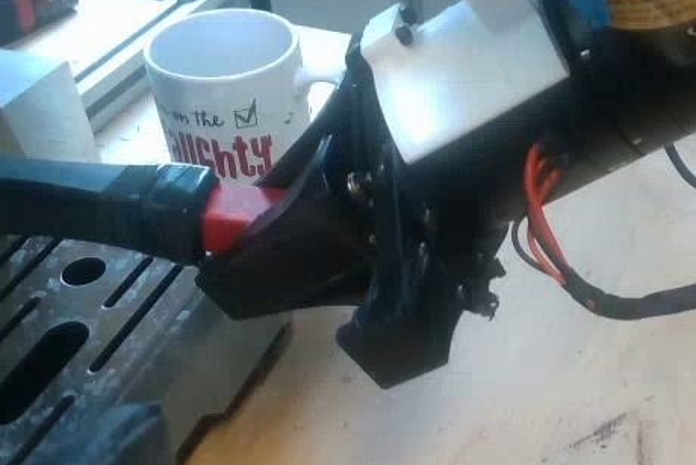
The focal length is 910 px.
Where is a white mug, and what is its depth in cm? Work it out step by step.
Position in the image: (230, 81)
Edges: (169, 150), (285, 21)
Apparent size = √((285 - 169)² + (150 - 21)²) = 173 px
Actual size ≈ 9.6 cm
Depth = focal length × actual size / apparent size = 910 × 9.6 / 173 = 50.5 cm
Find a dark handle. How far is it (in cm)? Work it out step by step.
Position in the image: (142, 209)
Edges: (79, 240), (91, 164)
Apparent size = √((91 - 79)² + (240 - 164)²) = 77 px
Actual size ≈ 2.5 cm
Depth = focal length × actual size / apparent size = 910 × 2.5 / 77 = 29.5 cm
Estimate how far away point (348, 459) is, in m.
0.397
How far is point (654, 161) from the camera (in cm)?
56.8
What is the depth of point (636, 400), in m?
0.421
